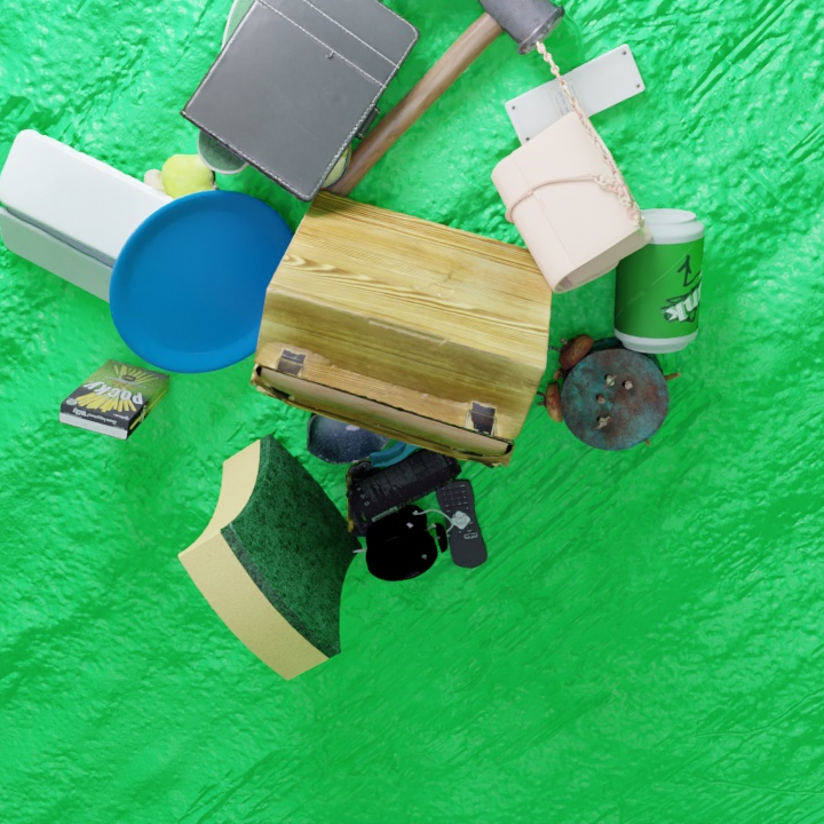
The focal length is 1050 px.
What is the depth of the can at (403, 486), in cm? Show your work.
Edges: (349, 520), (456, 459)
Physical size across the view ≈ 14.7 cm
Apparent size = √((456 − 349)² + (520 − 459)²) = 123 px
Depth = focal length × physical size ÷ apparent size = 1050 × 14.7 ÷ 123 = 125.5 cm
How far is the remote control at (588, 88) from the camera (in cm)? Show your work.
Edges: (511, 124), (637, 65)
Physical size across the view ≈ 14.5 cm
Apparent size = √((637 − 511)² + (124 − 65)²) = 139 px
Depth = focal length × physical size ÷ apparent size = 1050 × 14.5 ÷ 139 = 109.5 cm
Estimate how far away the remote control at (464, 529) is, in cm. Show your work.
Edges: (451, 481), (472, 568)
Physical size across the view ≈ 11.1 cm
Apparent size = √((472 − 451)² + (568 − 481)²) = 89 px
Depth = focal length × physical size ÷ apparent size = 1050 × 11.1 ÷ 89 = 131.0 cm
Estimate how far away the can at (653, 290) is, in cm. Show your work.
Edges: (662, 208), (654, 354)
Physical size across the view ≈ 15.5 cm
Apparent size = √((662 − 654)² + (354 − 208)²) = 146 px
Depth = focal length × physical size ÷ apparent size = 1050 × 15.5 ÷ 146 = 111.5 cm
